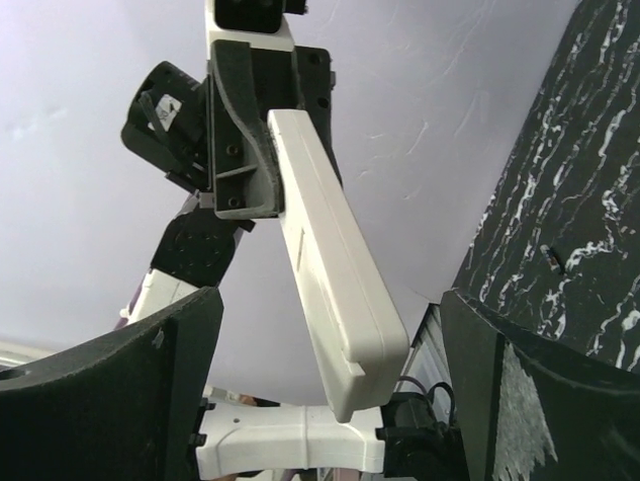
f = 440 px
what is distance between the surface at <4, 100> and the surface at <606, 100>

About 80.6 cm.

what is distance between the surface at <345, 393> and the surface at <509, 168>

About 63.3 cm.

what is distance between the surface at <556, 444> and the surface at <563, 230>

About 49.7 cm.

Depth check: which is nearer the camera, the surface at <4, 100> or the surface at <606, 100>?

The surface at <606, 100>.

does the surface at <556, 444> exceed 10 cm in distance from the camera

No.

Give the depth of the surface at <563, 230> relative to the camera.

About 49.3 cm.

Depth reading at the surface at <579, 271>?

About 44.6 cm.

